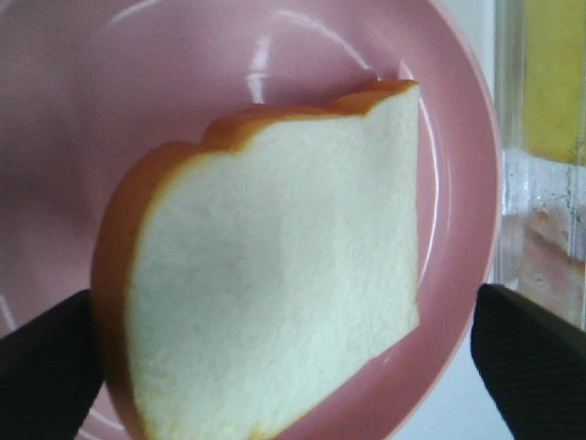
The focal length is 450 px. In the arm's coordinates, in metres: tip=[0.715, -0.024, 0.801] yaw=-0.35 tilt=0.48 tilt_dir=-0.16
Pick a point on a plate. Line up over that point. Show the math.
Plate: pixel (106, 80)
Spot straight below the gripper: (218, 245)
Error right in the image ≈ -0.034 m
Error up in the image ≈ 0.060 m
Image right, in the arm's axes = (cos(yaw), sin(yaw)) = (cos(-0.35), sin(-0.35)) = (0.939, -0.343)
Image up, in the arm's axes = (-sin(yaw), cos(yaw)) = (0.343, 0.939)
Move = error right * image right + error up * image up = -0.034 * (0.939, -0.343) + 0.060 * (0.343, 0.939) = (-0.011, 0.068) m
New position = tip + move = (0.715, -0.024) + (-0.011, 0.068) = (0.704, 0.044) m
Length of the move = sqrt((-0.011)^2 + 0.068^2) = 0.069 m
Lined up before moving (within 0.02 m)? 0.069 >= 0.02, so no
